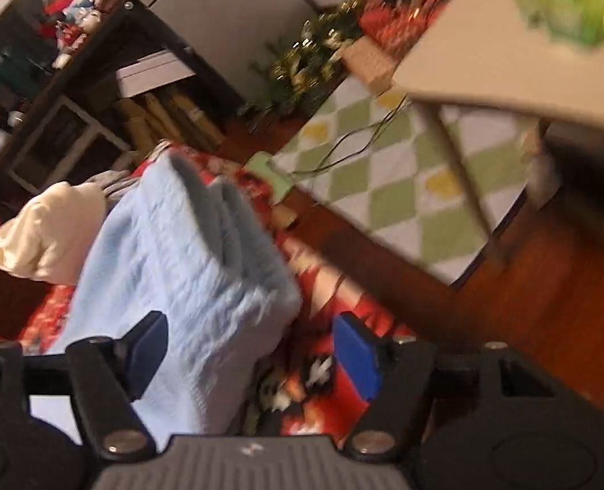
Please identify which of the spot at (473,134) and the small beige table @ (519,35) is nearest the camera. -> small beige table @ (519,35)
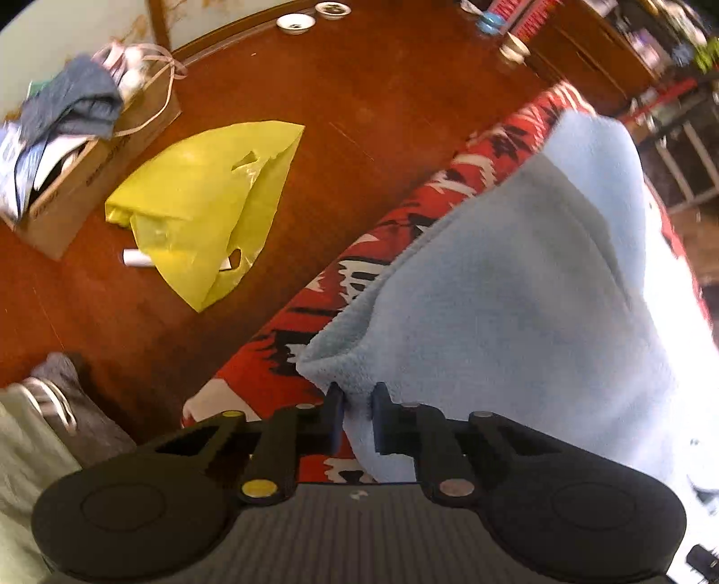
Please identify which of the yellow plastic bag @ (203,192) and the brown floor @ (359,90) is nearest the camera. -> yellow plastic bag
